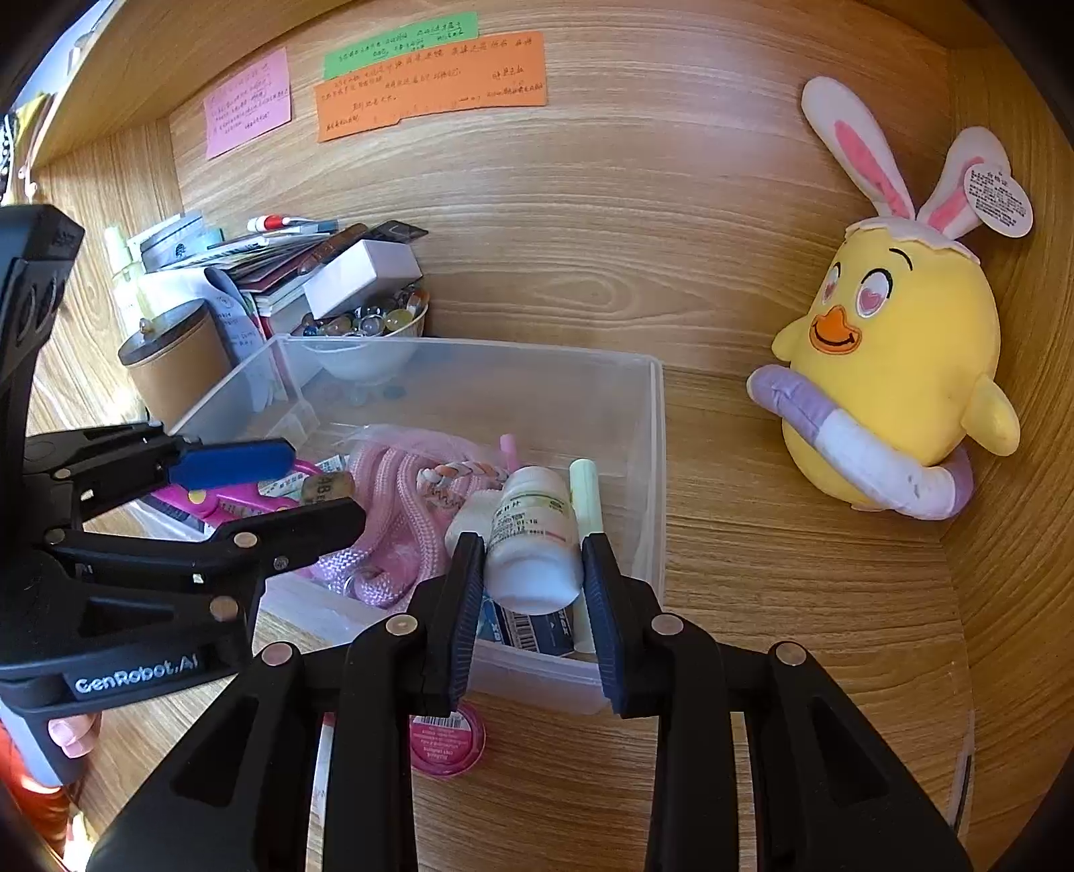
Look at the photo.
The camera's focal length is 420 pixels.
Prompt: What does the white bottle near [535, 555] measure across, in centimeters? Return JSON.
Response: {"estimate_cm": 2.5}

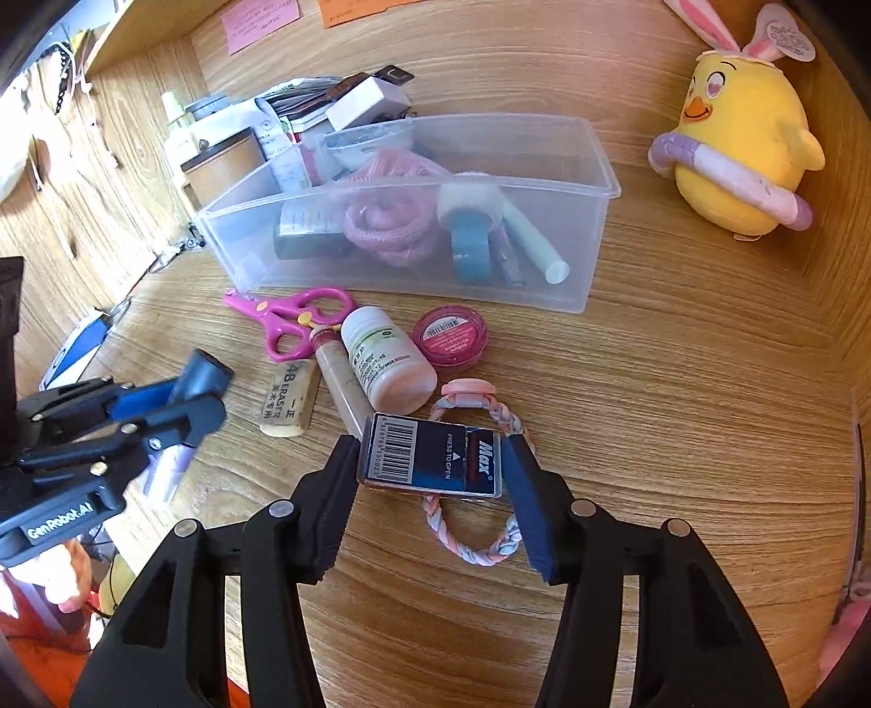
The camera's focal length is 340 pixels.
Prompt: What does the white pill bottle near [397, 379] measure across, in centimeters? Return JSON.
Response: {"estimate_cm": 2.7}

